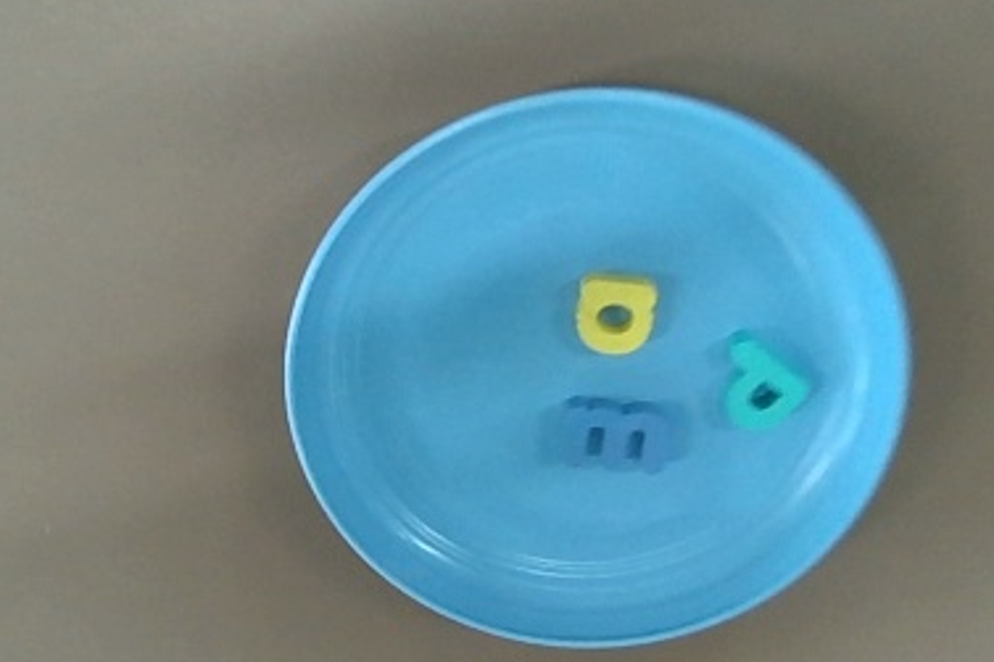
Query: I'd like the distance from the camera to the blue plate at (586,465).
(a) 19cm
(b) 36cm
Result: (b) 36cm
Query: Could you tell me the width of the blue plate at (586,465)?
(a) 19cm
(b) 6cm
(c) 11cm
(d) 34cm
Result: (a) 19cm
